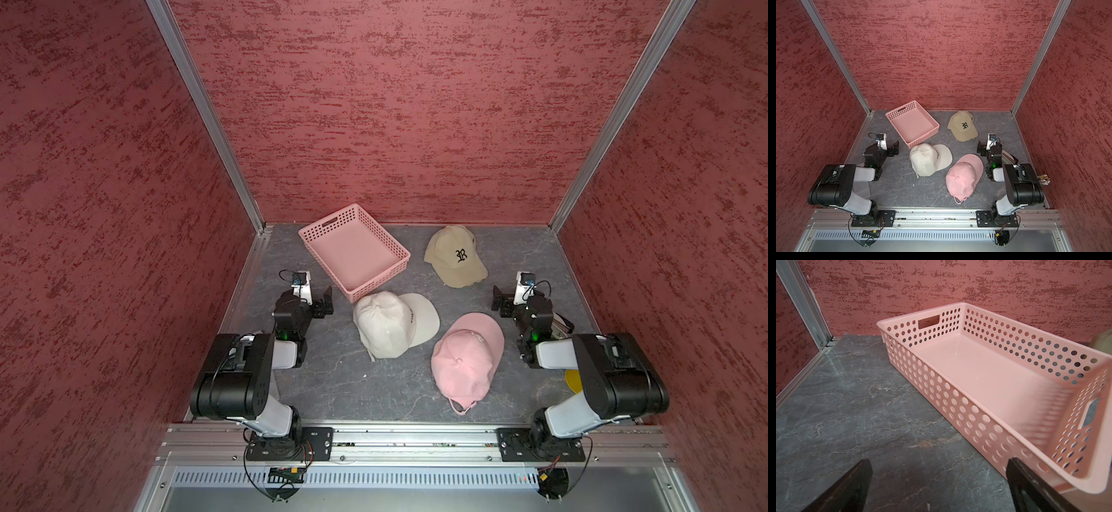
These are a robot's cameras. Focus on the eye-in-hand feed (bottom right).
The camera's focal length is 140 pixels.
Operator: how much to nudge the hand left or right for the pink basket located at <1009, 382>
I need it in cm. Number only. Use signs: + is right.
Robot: 14.4
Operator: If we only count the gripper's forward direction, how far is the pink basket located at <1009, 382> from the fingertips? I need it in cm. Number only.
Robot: 19.9
